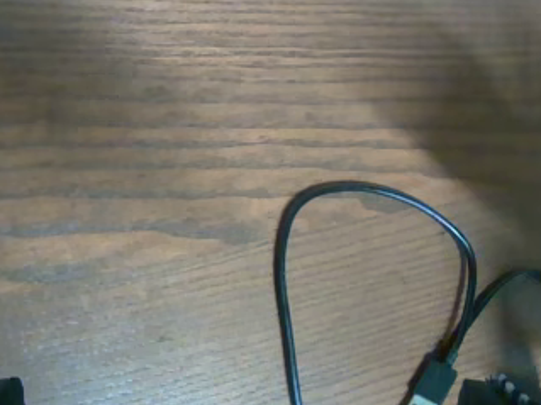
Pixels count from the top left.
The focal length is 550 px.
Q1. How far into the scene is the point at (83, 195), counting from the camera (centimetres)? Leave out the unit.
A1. 23.6

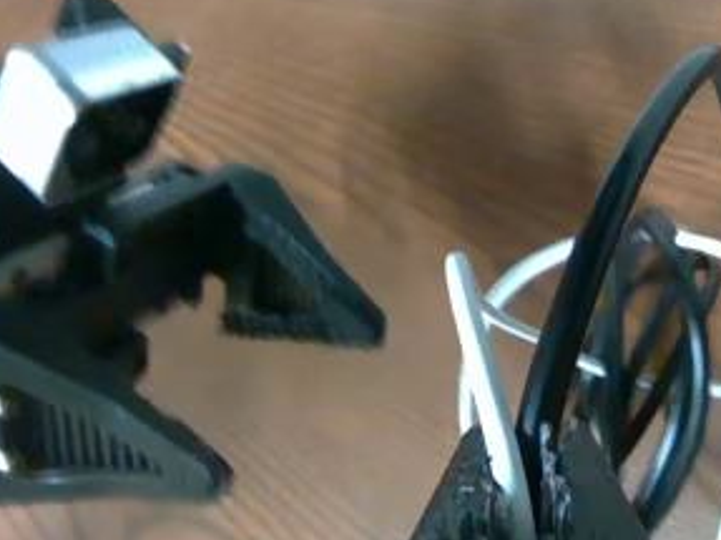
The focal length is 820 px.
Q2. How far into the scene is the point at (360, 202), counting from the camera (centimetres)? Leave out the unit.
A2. 49.2

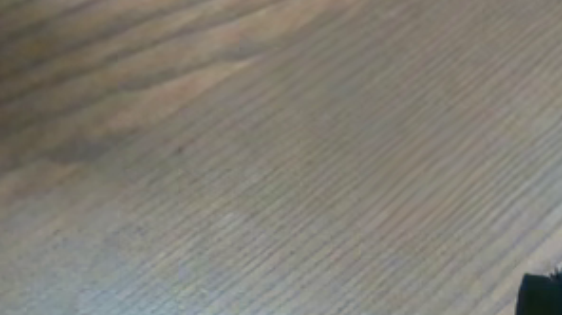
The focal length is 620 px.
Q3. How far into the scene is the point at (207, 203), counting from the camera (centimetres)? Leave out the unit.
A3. 27.3

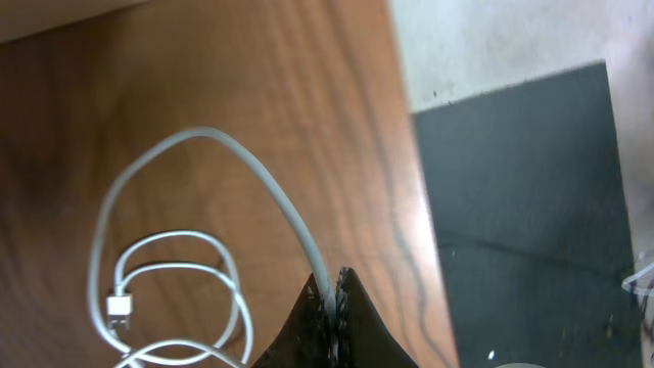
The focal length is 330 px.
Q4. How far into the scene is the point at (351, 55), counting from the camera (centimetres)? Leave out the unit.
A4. 19.8

